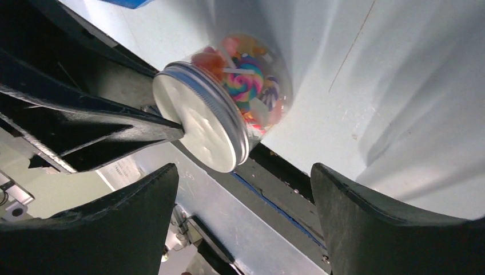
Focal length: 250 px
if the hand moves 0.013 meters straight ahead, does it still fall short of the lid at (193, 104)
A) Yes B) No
A
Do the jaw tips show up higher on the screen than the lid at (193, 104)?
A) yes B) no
B
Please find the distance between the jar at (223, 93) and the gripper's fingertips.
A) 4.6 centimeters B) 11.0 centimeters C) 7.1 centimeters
A
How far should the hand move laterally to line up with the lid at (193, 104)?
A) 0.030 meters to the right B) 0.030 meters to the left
B
